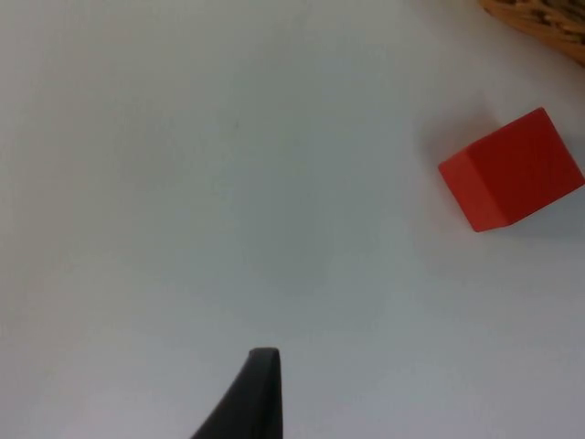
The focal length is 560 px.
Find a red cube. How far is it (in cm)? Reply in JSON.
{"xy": [518, 169], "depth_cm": 30.0}
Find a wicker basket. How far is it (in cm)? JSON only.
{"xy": [555, 22], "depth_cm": 29.9}
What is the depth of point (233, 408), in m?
0.090
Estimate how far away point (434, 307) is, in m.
0.338
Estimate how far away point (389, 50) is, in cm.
35.5
